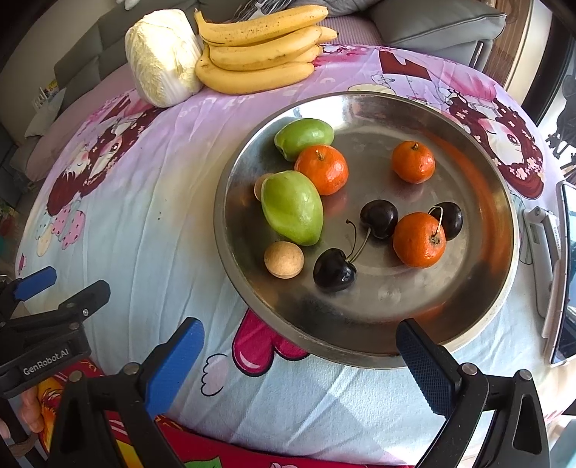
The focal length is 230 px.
How far into the scene is point [238, 327], counting from the camera?
It's roughly 14.6 cm from the lens.

Depth reading at point [196, 369]?
Roughly 13.7 cm.

Using depth, how far is point [271, 290] from point [439, 127]?
The distance is about 21.1 cm.

Between point [238, 327] and point [416, 109], how far is it?
24.8 cm or so.

Depth estimate for point [439, 127], please.
The depth is 17.3 cm.

how far apart point [299, 388] and point [274, 252]
I'd say 9.0 cm.

